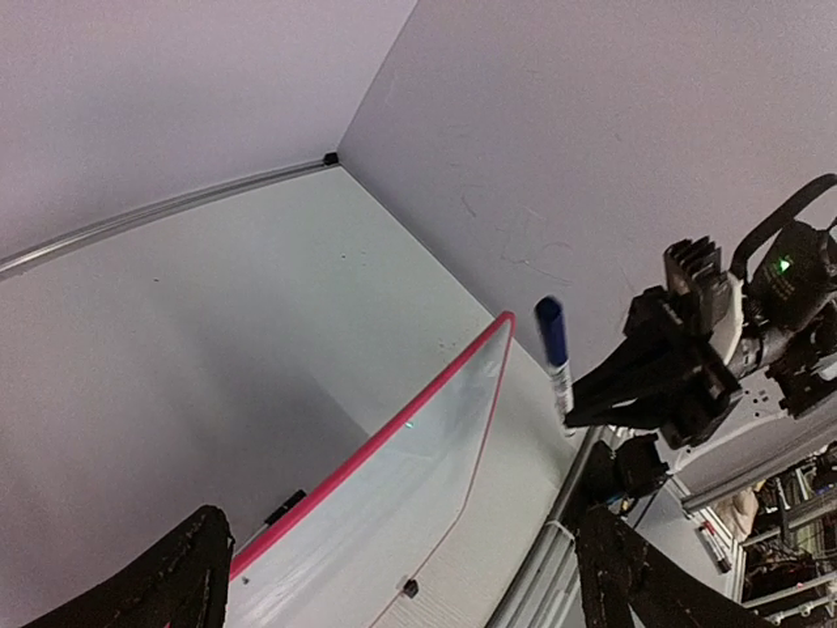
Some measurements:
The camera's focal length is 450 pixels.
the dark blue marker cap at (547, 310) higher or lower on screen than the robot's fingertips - higher
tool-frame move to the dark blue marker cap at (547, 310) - 6.0 centimeters right, 0.5 centimeters up, 10.5 centimeters forward
